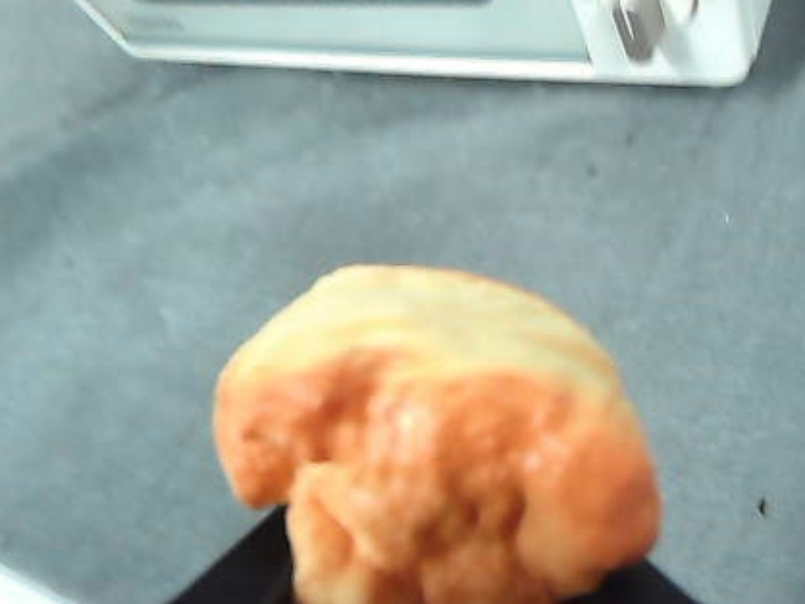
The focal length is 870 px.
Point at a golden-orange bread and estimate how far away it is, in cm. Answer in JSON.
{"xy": [430, 464], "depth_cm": 8.0}
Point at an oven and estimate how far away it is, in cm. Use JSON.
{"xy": [374, 20], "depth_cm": 41.5}
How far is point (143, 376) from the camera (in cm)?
44.2
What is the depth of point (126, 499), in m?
0.41
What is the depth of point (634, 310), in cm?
35.5
